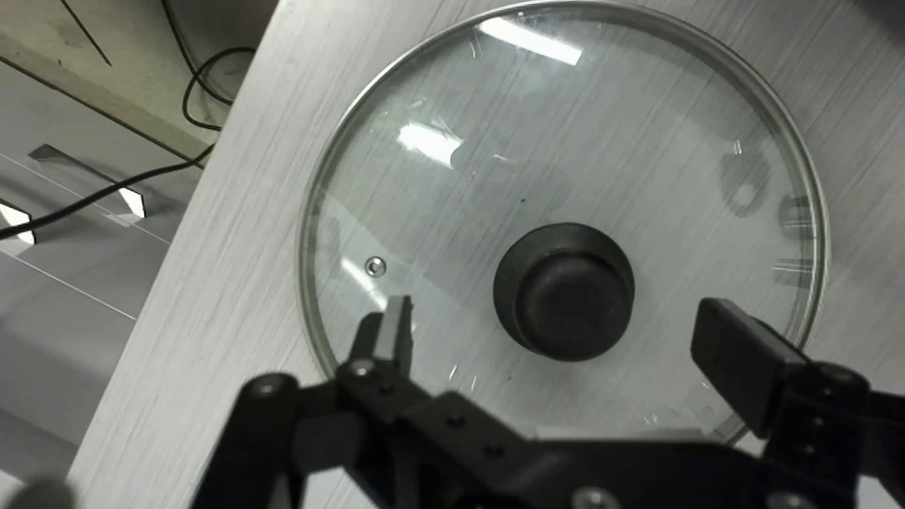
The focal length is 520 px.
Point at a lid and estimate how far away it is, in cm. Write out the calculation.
Pixel: (563, 184)
Edge pixels: (329, 144), (820, 288)
Span in the image = √((820 - 329)² + (288 - 144)²) = 512 px
True span ≈ 25.2 cm
Distance = focal length · true span / span in the image = 520 · 25.2 / 512 = 25.6 cm
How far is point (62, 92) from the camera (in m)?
1.113
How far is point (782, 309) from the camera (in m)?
0.262
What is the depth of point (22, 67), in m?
1.112
